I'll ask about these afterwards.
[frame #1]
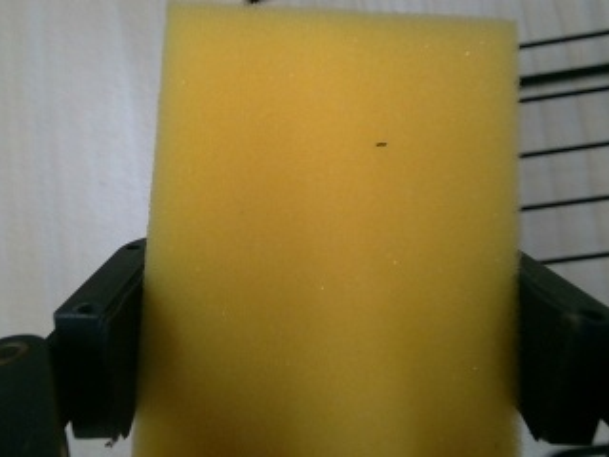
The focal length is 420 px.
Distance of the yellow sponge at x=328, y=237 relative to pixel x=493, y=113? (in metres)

0.034m

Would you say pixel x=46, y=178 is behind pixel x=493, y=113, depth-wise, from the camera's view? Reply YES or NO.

YES

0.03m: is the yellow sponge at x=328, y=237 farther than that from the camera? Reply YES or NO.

YES

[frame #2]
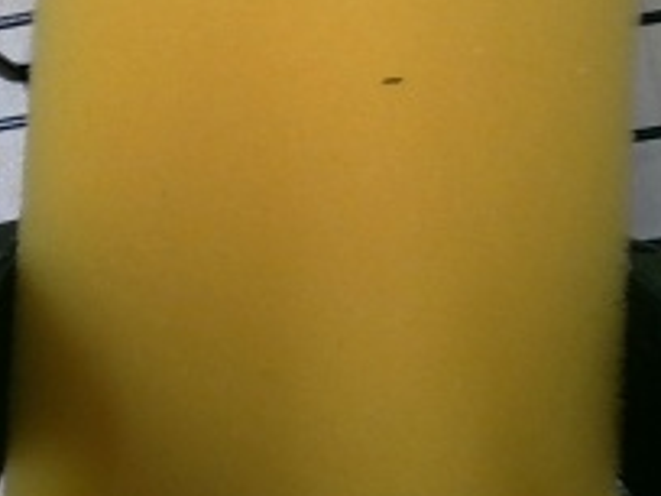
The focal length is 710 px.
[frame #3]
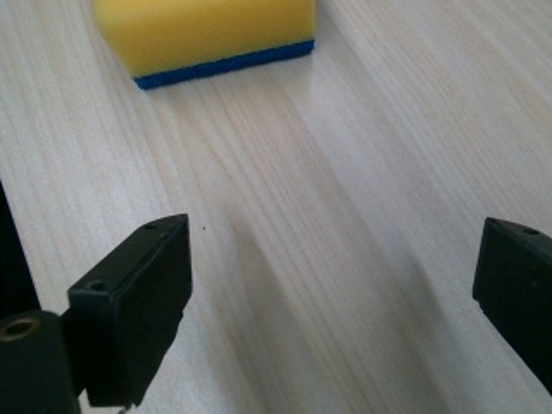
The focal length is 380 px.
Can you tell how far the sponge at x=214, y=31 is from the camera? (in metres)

0.124m

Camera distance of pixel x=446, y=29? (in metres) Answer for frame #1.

0.070m

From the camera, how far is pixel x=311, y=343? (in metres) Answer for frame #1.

0.064m

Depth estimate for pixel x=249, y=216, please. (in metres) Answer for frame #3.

0.129m

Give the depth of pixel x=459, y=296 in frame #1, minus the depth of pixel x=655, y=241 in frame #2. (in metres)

-0.084m

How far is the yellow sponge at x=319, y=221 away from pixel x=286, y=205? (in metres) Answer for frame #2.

0.003m

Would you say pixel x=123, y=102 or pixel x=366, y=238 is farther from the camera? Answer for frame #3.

pixel x=123, y=102

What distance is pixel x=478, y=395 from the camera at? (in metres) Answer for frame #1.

0.067m

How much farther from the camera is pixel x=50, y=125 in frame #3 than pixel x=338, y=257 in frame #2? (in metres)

0.078m

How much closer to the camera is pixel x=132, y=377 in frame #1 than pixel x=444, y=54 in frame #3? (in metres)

0.076m

